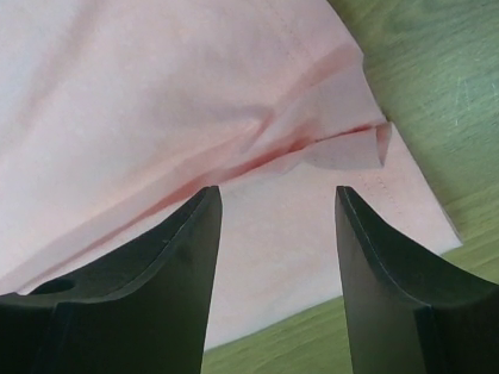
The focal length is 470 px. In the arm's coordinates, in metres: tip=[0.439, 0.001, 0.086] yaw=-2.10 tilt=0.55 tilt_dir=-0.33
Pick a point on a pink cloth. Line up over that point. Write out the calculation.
Pink cloth: pixel (163, 58)
Spot straight below the gripper: (298, 133)
Offset right in the picture ≈ -0.060 m
Offset up in the picture ≈ 0.032 m
Picture right, in the arm's axes = (cos(yaw), sin(yaw)) = (cos(-2.10), sin(-2.10)) = (-0.505, -0.863)
Picture up, in the arm's axes = (-sin(yaw), cos(yaw)) = (0.863, -0.505)
Move = offset right * picture right + offset up * picture up = -0.060 * (-0.505, -0.863) + 0.032 * (0.863, -0.505) = (0.058, 0.036) m
Goal = tip + move = (0.439, 0.001) + (0.058, 0.036) = (0.497, 0.037) m
Distance to move = sqrt(0.058^2 + 0.036^2) = 0.068 m
Already lined up (within 0.02 m)? 0.068 >= 0.02, so no
